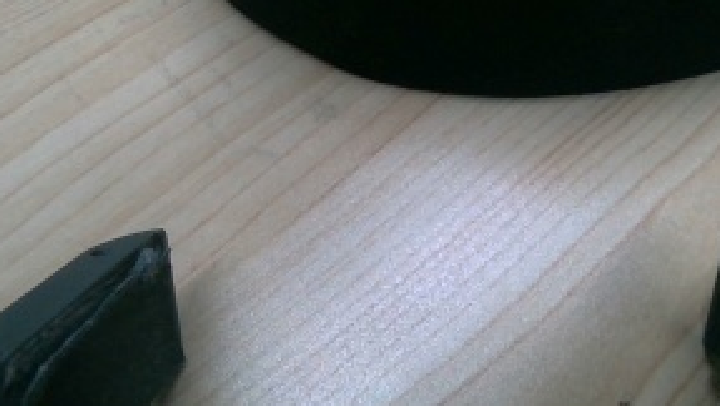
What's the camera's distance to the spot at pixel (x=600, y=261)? 4.3 inches
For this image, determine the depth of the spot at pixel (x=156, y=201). 4.7 inches
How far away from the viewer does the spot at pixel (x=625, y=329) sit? 4.0 inches
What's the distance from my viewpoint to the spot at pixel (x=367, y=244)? 4.5 inches
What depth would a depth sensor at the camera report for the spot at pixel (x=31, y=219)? 4.7 inches
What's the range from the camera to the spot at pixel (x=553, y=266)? 4.3 inches
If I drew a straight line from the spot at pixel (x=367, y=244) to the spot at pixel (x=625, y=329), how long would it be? 2.1 inches
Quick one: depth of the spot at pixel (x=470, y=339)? 4.1 inches
